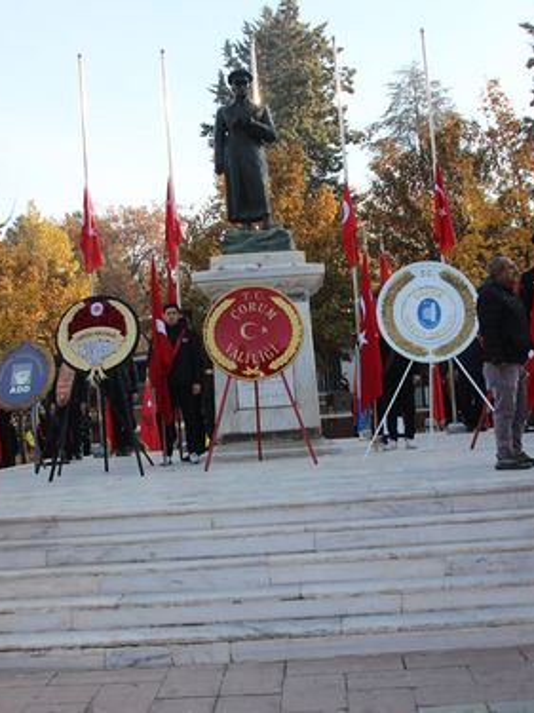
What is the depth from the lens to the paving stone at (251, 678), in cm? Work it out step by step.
Opposite edges: (221, 680), (283, 682)
Actual size parallel to the image plane: about 33.0 cm
Apparent size = sqrt((283 - 221)^2 + (682 - 680)^2) = 62 px
Focal length: about 990 px
Distance from the camera = focal length * actual size / apparent size = 990 * 33.0 / 62 = 526.9 cm
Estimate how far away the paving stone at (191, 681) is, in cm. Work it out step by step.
Opposite edges: (161, 683), (222, 681)
Actual size parallel to the image plane: about 32.0 cm
Apparent size = sqrt((222 - 161)^2 + (683 - 681)^2) = 61 px
Distance from the camera = focal length * actual size / apparent size = 990 * 32.0 / 61 = 519.3 cm
